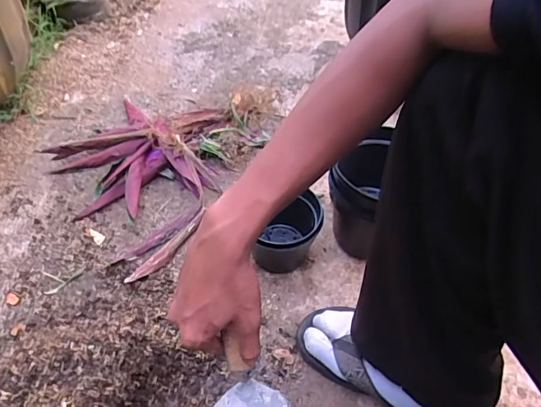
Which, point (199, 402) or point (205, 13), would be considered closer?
point (199, 402)

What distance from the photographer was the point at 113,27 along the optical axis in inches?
52.04

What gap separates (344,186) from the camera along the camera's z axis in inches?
26.25

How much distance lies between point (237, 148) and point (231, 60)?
0.396 metres

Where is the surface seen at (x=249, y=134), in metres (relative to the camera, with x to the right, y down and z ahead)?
(-0.044, -0.145, 0.967)

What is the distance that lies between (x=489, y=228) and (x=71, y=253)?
68.3 cm

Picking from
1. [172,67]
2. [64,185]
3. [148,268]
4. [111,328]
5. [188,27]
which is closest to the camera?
[111,328]

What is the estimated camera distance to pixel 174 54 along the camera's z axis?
3.980ft

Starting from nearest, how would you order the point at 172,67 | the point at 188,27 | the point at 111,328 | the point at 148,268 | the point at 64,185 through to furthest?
the point at 111,328, the point at 148,268, the point at 64,185, the point at 172,67, the point at 188,27

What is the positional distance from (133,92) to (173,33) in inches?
10.98

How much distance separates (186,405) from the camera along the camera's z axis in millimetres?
638

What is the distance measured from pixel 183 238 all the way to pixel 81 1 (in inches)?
33.50

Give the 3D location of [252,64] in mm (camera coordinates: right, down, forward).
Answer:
(-48, -357, 1183)

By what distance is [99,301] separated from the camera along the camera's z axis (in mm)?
738

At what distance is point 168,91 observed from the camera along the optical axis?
1.116m

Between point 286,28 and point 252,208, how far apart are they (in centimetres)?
106.3

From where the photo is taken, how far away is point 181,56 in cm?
121.5

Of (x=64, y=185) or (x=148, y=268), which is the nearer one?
(x=148, y=268)

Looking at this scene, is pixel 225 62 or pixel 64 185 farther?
pixel 225 62

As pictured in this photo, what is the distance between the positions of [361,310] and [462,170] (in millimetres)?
284

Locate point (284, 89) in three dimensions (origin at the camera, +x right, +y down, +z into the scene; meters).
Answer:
(0.034, -0.273, 1.100)

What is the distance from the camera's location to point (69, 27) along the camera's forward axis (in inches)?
49.57

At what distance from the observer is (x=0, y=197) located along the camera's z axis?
88.0cm
